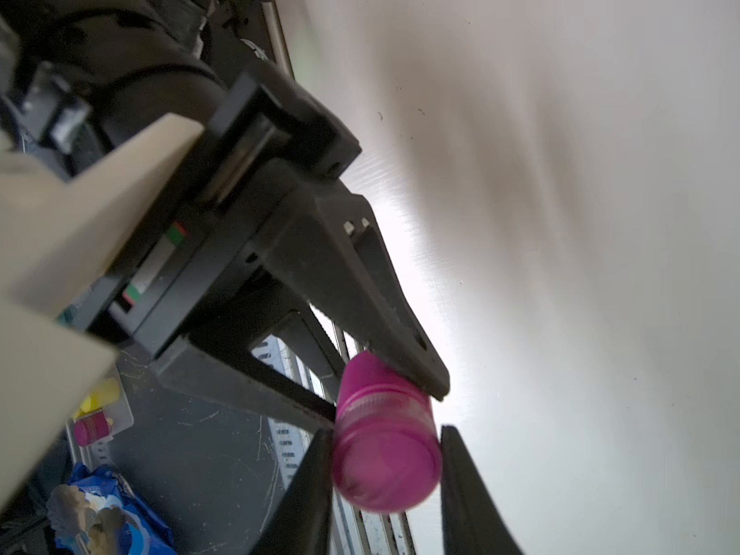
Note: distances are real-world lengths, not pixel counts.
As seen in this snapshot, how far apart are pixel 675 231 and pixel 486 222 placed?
0.354 feet

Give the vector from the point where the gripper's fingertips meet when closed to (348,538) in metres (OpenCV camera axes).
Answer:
(-0.024, 0.184, 0.206)

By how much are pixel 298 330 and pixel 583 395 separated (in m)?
0.198

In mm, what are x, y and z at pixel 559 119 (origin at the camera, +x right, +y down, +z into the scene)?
(125, -97, 200)

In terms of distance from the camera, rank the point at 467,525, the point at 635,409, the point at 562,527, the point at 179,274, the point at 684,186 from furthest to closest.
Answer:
the point at 562,527, the point at 635,409, the point at 684,186, the point at 179,274, the point at 467,525

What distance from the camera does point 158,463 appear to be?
0.416 m

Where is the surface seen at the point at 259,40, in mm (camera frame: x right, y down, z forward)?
(-101, -203, 286)

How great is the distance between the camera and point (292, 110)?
0.088 metres

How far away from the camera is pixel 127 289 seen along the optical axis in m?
0.098

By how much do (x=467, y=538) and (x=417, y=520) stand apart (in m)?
0.257

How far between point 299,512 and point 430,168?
8.66 inches

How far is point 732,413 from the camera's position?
0.178 meters

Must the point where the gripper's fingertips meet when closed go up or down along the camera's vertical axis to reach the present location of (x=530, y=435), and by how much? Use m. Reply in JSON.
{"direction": "down", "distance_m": 0.059}

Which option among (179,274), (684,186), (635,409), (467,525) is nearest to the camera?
(467,525)

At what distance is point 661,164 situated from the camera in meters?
0.180

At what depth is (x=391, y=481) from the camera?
0.292ft

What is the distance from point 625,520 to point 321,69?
392 mm

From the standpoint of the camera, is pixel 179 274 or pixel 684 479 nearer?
pixel 179 274

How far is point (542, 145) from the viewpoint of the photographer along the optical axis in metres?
0.205

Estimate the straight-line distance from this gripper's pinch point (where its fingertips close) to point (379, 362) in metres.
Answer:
0.025

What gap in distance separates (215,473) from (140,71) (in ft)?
1.315

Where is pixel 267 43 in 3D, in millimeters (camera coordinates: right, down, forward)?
(-93, -199, 284)

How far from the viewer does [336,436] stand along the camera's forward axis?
9.1 centimetres

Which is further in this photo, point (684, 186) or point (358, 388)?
point (684, 186)

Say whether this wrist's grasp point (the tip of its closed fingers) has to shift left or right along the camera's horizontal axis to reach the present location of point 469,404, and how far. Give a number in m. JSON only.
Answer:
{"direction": "right", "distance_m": 0.075}

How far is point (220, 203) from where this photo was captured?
90 millimetres

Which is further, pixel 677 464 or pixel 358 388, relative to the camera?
pixel 677 464
